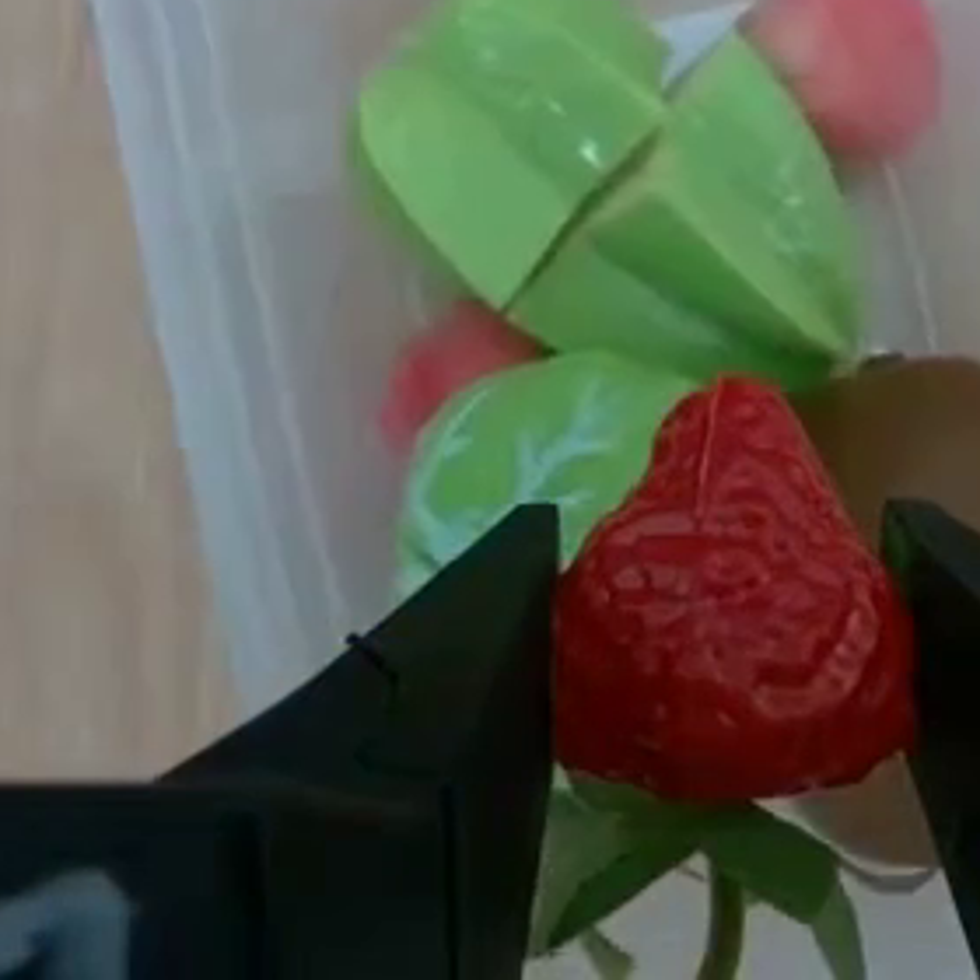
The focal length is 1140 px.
Operator: Hey, how wide's the red strawberry at (x=733, y=649)? No need to be exact.
Robot: 26 mm.
